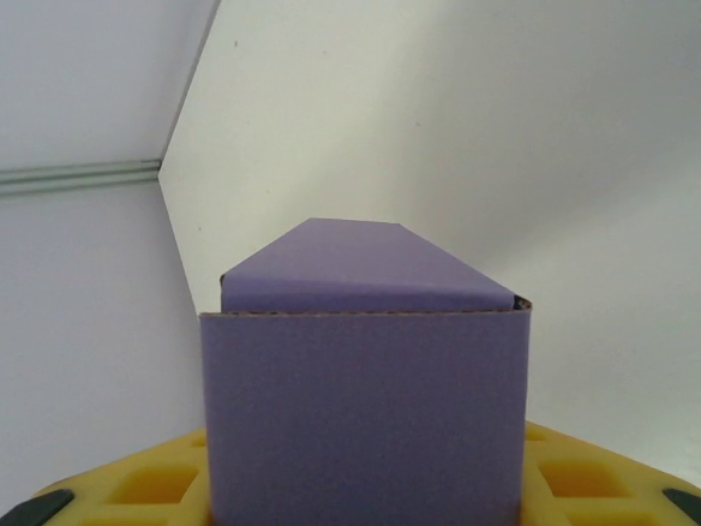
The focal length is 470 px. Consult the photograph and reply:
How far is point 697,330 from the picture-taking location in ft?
0.574

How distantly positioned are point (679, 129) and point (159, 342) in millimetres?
732

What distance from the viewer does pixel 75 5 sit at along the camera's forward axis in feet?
1.431

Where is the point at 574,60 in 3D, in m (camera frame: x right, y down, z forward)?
(0.095, -0.086, 0.194)

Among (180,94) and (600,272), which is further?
(180,94)

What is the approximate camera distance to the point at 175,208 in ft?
2.505

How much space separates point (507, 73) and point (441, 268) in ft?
0.609

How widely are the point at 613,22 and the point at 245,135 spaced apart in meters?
0.373

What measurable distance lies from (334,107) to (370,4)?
7.6 cm

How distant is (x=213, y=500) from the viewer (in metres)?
0.061

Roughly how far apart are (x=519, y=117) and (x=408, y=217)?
0.327ft

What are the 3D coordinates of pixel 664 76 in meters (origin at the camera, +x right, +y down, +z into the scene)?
(0.116, -0.069, 0.168)

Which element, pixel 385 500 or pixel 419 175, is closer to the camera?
pixel 385 500

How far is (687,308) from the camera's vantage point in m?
0.177

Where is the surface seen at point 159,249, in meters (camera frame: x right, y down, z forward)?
(-0.322, -0.023, 0.795)

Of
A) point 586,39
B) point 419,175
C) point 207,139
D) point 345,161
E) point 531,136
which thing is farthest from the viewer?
point 207,139

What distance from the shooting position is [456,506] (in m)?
0.061

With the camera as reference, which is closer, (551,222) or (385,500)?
(385,500)

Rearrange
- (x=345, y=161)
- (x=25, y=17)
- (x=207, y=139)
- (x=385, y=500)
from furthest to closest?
(x=207, y=139), (x=25, y=17), (x=345, y=161), (x=385, y=500)

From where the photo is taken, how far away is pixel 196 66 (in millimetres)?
564

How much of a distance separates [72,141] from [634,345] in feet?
2.409

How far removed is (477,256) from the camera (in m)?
0.260

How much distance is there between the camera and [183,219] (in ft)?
2.429
